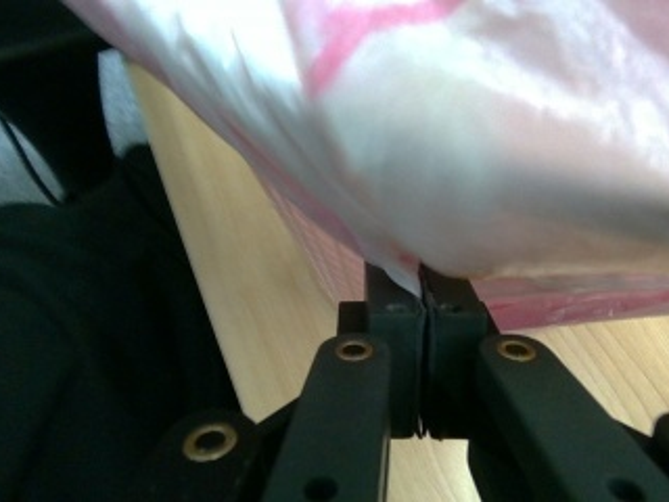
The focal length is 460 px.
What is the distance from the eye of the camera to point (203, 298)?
31.2cm

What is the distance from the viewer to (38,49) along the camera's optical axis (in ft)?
1.24

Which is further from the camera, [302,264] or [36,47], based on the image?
[36,47]

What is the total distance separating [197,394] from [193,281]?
0.266 ft

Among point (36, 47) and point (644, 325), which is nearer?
point (644, 325)

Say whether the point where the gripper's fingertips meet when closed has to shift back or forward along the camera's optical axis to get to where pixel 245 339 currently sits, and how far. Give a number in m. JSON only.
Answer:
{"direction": "forward", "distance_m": 0.185}

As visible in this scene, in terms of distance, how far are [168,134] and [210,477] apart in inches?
14.34

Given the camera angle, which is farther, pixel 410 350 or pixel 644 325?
pixel 644 325

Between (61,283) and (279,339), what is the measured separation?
0.524ft

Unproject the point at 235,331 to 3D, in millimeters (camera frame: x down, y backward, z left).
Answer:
(52, -299, 63)

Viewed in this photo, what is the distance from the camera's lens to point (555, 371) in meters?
0.07

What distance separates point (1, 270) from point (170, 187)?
124mm

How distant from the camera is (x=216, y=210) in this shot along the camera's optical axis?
0.34m

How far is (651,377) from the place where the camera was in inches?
10.76

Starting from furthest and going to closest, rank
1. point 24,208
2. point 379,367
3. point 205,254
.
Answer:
point 24,208 > point 205,254 > point 379,367

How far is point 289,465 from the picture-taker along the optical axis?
0.168 feet

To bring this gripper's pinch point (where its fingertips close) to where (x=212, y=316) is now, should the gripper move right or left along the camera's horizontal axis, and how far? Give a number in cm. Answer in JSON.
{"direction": "left", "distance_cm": 9.6}

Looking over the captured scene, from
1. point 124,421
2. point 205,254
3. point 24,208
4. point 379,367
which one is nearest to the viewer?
point 379,367

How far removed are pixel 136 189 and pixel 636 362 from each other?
40.9cm

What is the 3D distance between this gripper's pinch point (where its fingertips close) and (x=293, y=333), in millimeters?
195

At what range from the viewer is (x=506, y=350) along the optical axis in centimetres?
7.4

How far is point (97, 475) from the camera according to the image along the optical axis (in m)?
0.27

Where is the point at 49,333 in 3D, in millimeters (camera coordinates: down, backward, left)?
(53, -301, 181)

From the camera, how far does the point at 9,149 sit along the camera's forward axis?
1257 mm

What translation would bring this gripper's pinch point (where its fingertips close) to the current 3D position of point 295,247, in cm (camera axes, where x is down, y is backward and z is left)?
(-0.9, -21.4, 4.3)

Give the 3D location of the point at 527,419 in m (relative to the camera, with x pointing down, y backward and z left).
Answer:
(0.021, -0.056, -0.025)
